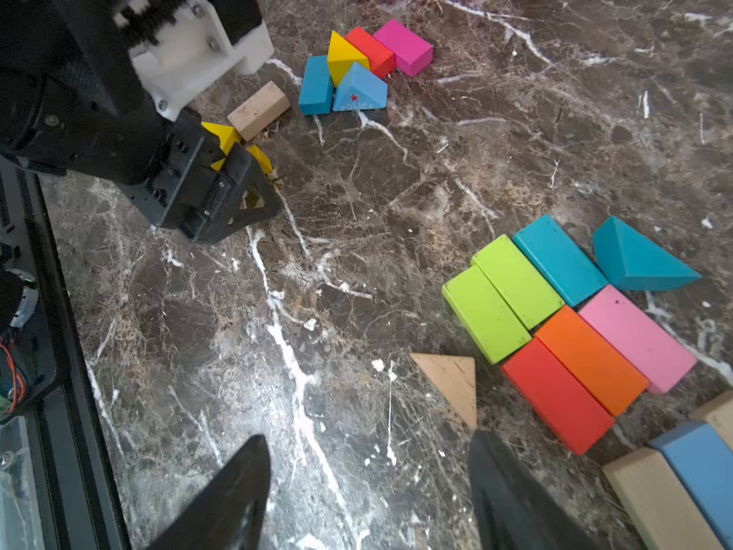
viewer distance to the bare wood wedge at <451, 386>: 7.5 inches
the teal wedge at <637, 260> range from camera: 7.4 inches
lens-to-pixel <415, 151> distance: 11.0 inches
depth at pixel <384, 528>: 7.9 inches
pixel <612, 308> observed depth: 7.7 inches
